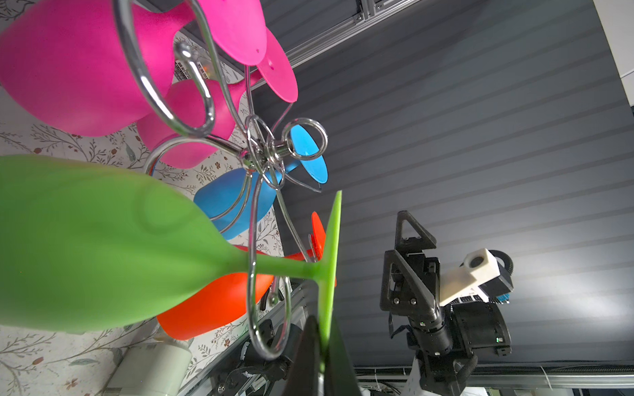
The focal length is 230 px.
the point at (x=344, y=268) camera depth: 76 centimetres
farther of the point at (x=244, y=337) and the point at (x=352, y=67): The point at (x=352, y=67)
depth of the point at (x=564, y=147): 55 centimetres
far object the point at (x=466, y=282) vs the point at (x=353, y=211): The point at (x=353, y=211)
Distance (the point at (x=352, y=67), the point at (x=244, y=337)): 78 centimetres
